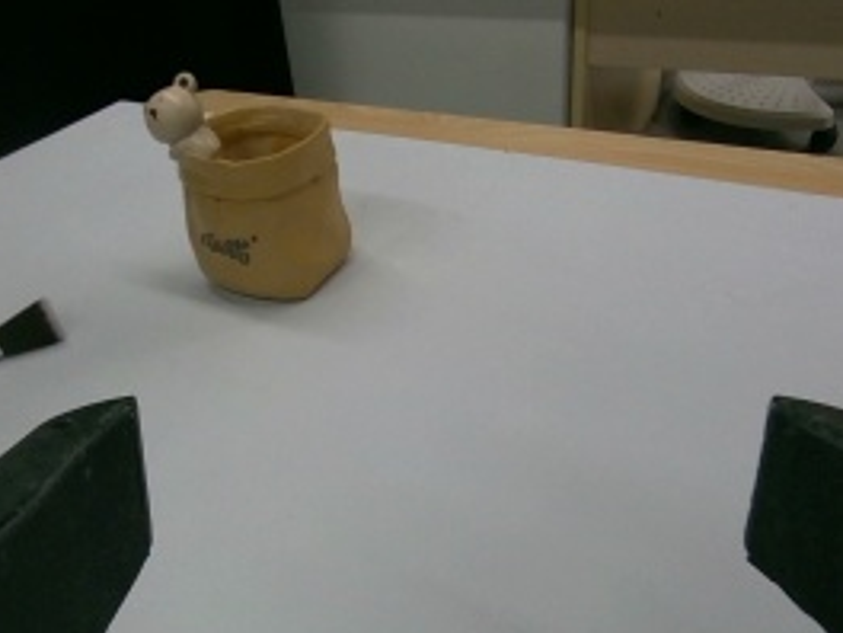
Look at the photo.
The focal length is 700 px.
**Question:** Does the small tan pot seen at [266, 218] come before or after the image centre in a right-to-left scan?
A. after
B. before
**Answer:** A

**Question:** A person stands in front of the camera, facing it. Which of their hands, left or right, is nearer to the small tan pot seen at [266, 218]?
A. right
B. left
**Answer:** A

